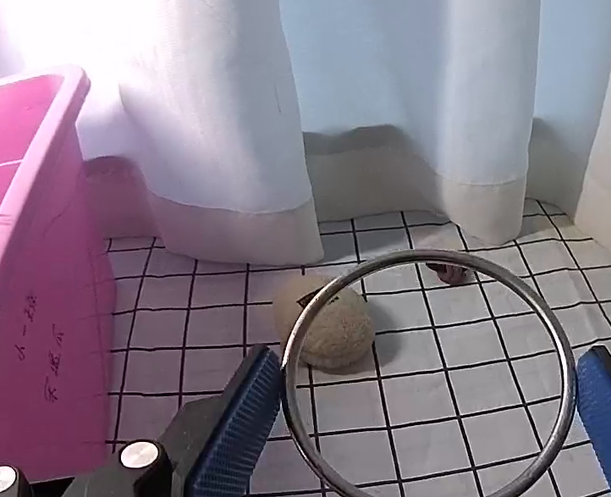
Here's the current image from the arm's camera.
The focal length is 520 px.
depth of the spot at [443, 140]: 15.1 inches
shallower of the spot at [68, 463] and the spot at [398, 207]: the spot at [68, 463]
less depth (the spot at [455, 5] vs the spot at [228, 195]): the spot at [455, 5]
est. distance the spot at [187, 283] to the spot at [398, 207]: 8.0 inches
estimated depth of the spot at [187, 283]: 17.1 inches
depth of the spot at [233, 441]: 3.6 inches
